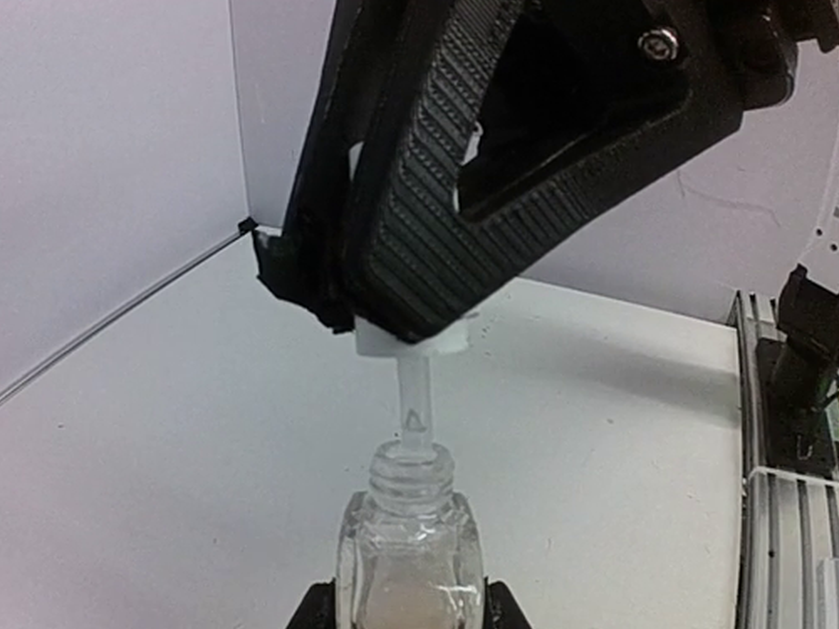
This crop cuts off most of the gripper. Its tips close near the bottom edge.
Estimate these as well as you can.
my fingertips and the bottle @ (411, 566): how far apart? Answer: 1.7 centimetres
